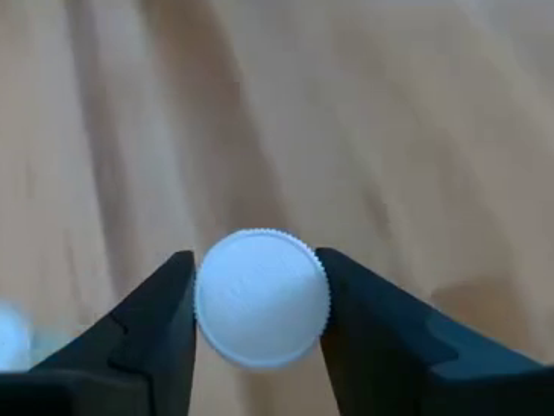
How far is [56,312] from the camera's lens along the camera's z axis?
8.42 inches

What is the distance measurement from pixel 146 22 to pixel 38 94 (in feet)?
0.25

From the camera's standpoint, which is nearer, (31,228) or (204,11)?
(31,228)

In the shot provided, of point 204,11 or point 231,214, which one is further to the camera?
point 204,11

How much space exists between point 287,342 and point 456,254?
0.531 feet

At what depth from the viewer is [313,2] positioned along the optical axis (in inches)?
11.28

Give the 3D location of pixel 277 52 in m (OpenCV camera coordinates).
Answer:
(-0.001, -0.086, 0.272)

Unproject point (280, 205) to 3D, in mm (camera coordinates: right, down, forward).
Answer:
(1, -1, 238)

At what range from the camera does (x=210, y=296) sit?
0.09m

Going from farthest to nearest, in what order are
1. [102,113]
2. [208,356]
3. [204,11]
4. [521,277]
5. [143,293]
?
[204,11]
[102,113]
[521,277]
[208,356]
[143,293]

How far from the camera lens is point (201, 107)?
25.7 centimetres

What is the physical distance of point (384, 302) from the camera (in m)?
0.08

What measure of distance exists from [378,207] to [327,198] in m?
0.02

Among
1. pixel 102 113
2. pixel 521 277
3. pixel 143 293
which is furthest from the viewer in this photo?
pixel 102 113

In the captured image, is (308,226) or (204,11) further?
(204,11)

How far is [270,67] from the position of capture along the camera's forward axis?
0.27m

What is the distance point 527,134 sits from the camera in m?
0.26

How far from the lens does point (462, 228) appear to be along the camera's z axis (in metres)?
0.24

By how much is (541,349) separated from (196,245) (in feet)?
0.50

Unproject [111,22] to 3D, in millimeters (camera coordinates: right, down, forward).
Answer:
(-98, -110, 277)

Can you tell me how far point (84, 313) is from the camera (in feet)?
0.70
